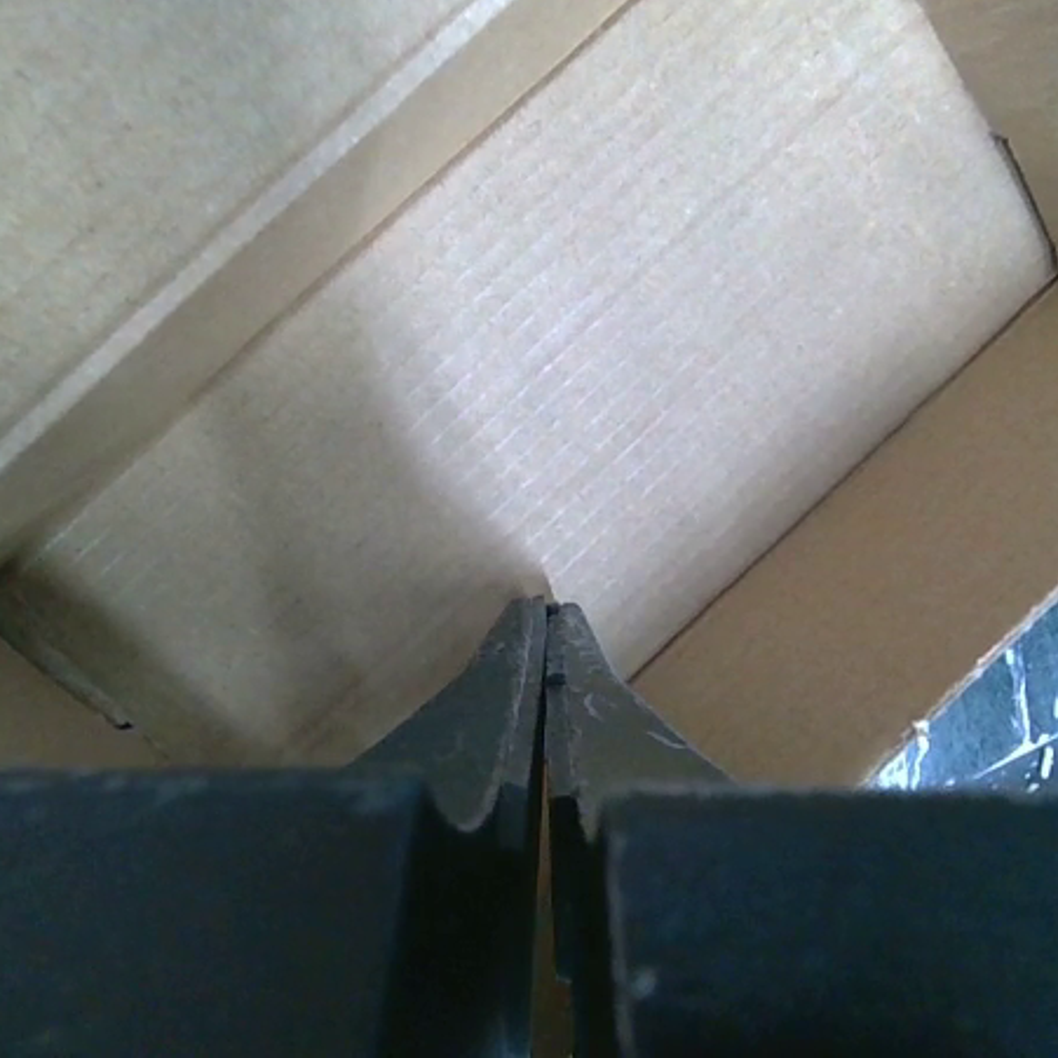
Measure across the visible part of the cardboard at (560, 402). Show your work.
Actual span ≈ 16.6 cm
Edge pixels: (178, 754), (941, 52)
Span in pixels = √((941 - 178)² + (754 - 52)²) = 1037 px
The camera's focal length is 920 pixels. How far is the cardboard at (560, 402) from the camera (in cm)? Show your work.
Distance from the camera = focal length · actual span / span in pixels = 920 · 16.6 / 1037 = 14.7 cm
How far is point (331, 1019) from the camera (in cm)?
2.9
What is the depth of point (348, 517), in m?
0.140
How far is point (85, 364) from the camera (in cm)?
9.7
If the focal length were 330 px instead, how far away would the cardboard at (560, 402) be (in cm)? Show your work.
Distance from the camera = focal length · actual span / span in pixels = 330 · 16.6 / 1037 = 5.3 cm
